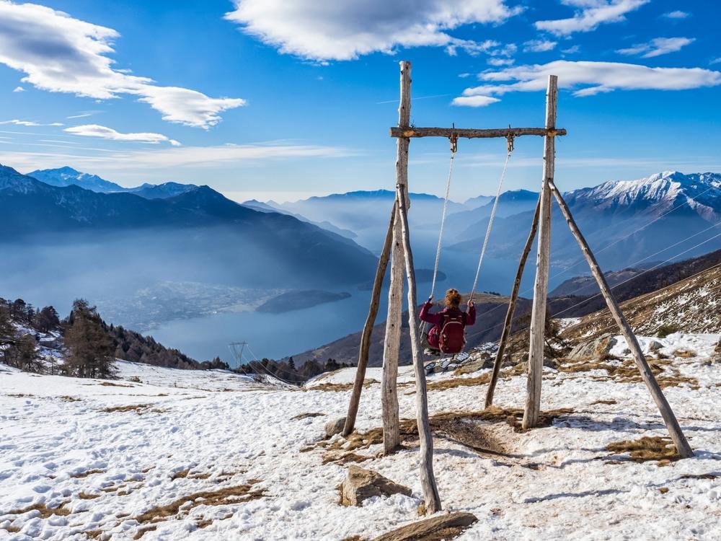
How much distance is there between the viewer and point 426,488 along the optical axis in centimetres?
712

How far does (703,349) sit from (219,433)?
53.9 ft

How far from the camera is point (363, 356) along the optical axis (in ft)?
36.0

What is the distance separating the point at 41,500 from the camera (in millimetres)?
9117

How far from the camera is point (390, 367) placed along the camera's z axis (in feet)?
34.3

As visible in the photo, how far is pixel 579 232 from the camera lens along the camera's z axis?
940 cm

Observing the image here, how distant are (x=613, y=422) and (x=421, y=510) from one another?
5.54 metres

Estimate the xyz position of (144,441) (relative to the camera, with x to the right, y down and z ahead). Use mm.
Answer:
(-6318, 4989, 13406)

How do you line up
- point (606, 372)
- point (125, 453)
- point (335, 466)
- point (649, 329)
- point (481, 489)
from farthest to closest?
point (649, 329) > point (606, 372) > point (125, 453) > point (335, 466) > point (481, 489)

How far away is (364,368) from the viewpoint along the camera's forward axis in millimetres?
11219

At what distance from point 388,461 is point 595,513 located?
4.24 metres

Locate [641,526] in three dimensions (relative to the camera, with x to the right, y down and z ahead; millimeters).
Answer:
(3440, 3140, 5613)

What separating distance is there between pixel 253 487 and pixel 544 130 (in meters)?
9.99

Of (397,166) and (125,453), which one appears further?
(125,453)

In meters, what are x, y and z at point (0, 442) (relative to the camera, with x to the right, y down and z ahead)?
(-10.67, 5.09, 13.57)

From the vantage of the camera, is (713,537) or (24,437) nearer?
(713,537)

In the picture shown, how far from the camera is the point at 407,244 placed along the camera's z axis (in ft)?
31.1

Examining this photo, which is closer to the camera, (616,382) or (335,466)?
(335,466)

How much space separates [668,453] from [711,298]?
62067 mm

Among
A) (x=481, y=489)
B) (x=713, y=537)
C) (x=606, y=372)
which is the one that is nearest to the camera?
(x=713, y=537)

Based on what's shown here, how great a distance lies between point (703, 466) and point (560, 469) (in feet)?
6.92

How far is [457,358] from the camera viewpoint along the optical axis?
140 ft

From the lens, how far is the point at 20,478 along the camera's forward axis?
10375 millimetres
